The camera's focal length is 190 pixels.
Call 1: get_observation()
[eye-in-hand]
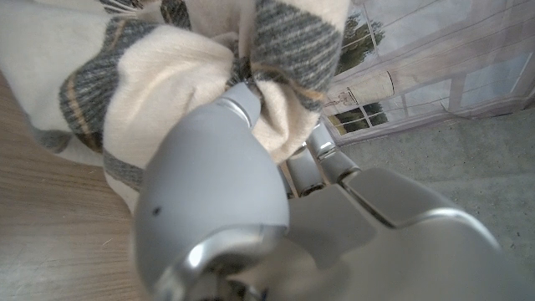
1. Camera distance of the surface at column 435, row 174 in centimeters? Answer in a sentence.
From where the picture was taken, the surface at column 435, row 174 is about 75.3 centimeters away.
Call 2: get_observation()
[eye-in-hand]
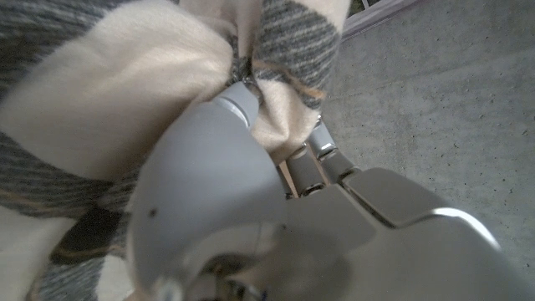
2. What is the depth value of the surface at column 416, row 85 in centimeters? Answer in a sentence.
The surface at column 416, row 85 lies at roughly 65.0 centimeters from the camera.
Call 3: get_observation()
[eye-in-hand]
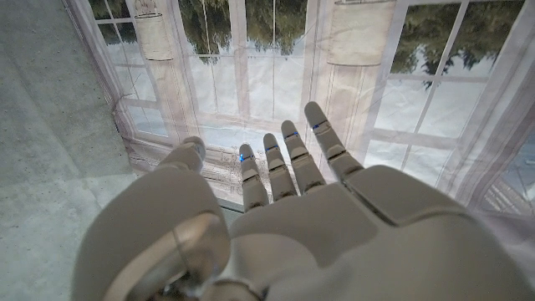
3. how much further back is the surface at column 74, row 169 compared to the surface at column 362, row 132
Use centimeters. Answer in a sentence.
The range offset of the surface at column 74, row 169 beyond the surface at column 362, row 132 is 30.0 centimeters.
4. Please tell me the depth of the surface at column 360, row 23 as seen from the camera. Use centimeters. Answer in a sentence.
Along the camera's viewing axis, the surface at column 360, row 23 is 39.0 centimeters out.
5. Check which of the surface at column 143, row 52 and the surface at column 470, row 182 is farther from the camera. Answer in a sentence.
Ranking the surface at column 143, row 52 and the surface at column 470, row 182 by depth, the farther comes out as the surface at column 143, row 52.
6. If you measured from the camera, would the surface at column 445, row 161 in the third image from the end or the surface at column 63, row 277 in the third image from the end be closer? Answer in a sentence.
Of the surface at column 445, row 161 in the third image from the end and the surface at column 63, row 277 in the third image from the end, nearest the camera position is the surface at column 63, row 277 in the third image from the end.
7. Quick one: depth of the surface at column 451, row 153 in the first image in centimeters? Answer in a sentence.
The distance from the camera to the surface at column 451, row 153 in the first image comes out to 74.2 centimeters.
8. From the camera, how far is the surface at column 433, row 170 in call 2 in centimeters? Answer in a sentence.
The surface at column 433, row 170 in call 2 lies at roughly 63.6 centimeters from the camera.
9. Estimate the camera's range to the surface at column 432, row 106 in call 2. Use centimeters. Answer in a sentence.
Relative to the camera, the surface at column 432, row 106 in call 2 sits at a depth of 62.7 centimeters.
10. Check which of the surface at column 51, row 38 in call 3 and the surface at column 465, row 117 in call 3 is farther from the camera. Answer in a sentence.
Between the surface at column 465, row 117 in call 3 and the surface at column 51, row 38 in call 3, the one that lies farther from the camera is the surface at column 51, row 38 in call 3.
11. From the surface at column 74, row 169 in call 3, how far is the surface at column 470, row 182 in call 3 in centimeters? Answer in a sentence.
A straight line from the surface at column 74, row 169 in call 3 to the surface at column 470, row 182 in call 3 would be 133.9 centimeters long.
